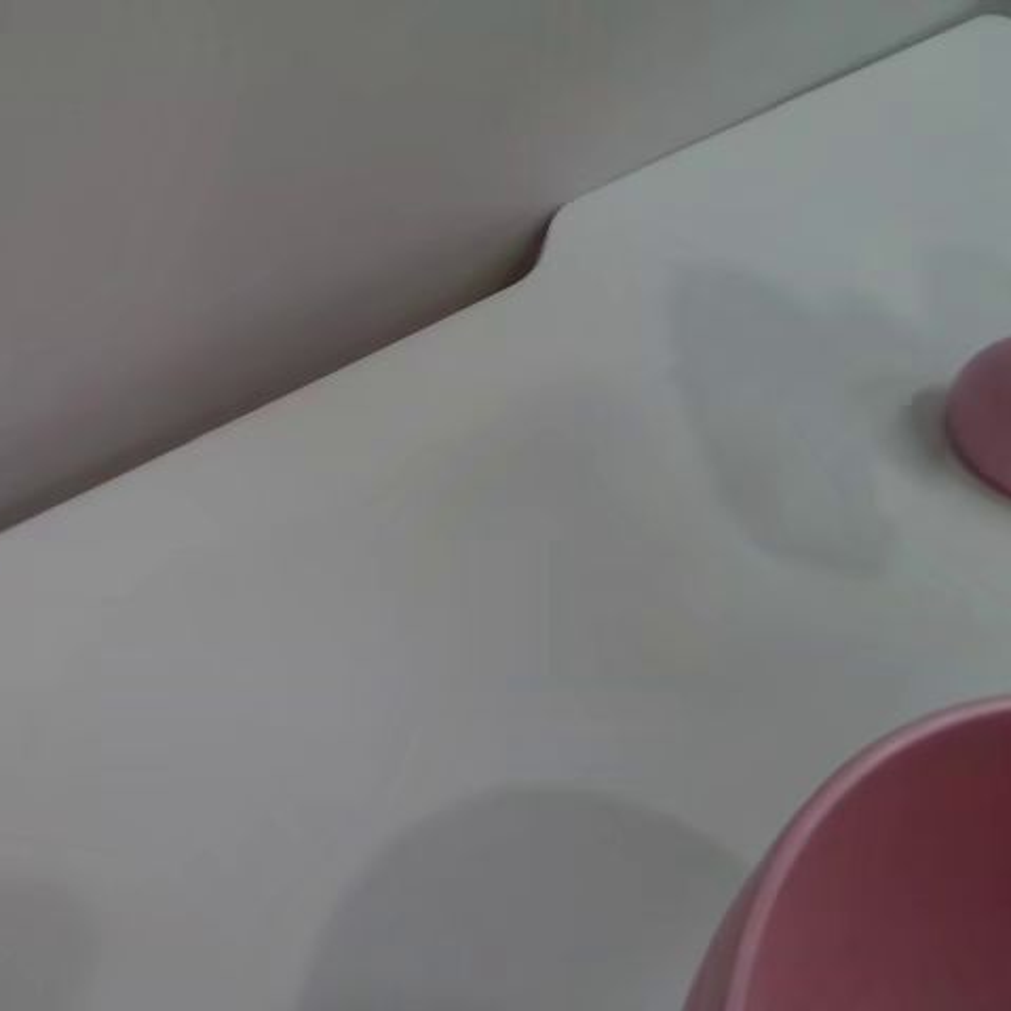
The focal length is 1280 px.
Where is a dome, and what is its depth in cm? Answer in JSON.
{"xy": [1005, 414], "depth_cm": 45.3}
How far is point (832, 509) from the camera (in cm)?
44.3
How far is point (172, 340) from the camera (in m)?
0.402
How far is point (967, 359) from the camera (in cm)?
51.2
